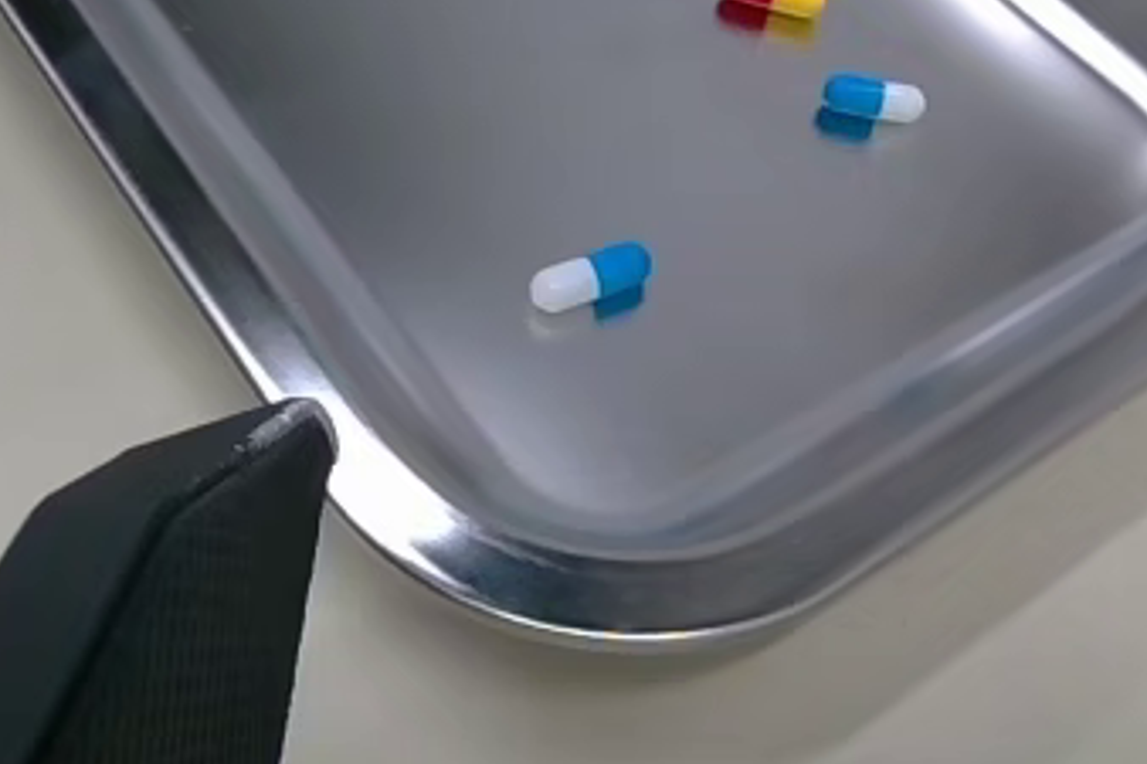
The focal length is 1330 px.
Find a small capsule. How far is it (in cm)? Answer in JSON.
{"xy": [605, 273], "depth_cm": 21.3}
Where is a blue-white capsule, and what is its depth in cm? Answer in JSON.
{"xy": [856, 93], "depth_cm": 24.9}
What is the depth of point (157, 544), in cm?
7.2
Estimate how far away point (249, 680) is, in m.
0.083
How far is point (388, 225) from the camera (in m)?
0.217
